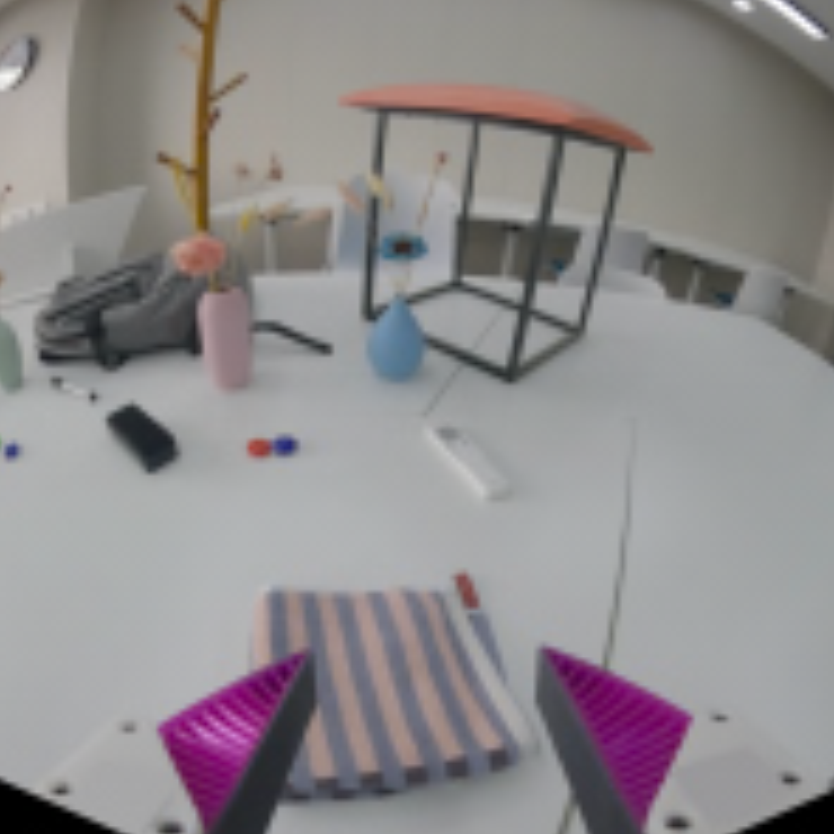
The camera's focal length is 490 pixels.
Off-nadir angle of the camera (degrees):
57
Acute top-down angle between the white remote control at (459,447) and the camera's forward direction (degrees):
32
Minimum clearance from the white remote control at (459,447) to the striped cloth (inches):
6
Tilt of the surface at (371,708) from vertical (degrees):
84
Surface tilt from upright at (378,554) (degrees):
90
